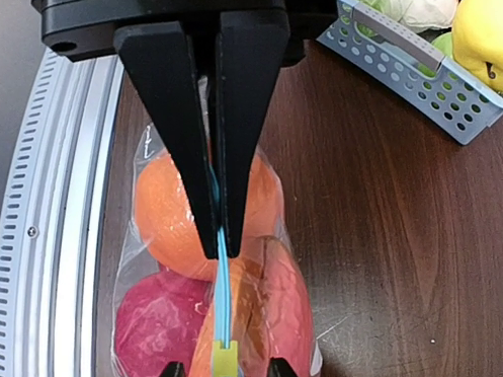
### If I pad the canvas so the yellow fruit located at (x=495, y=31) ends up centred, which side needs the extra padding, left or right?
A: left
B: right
B

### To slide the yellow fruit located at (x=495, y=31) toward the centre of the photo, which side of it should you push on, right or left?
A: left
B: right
B

